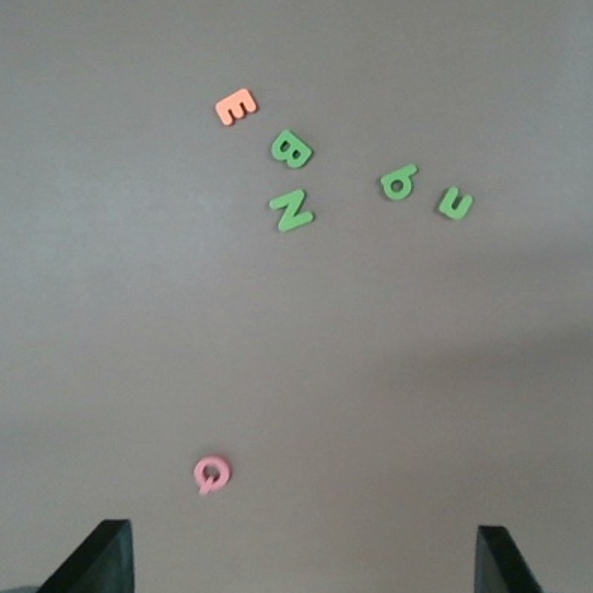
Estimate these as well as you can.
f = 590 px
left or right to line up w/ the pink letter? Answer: left
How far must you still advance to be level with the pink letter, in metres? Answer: ~0.386 m
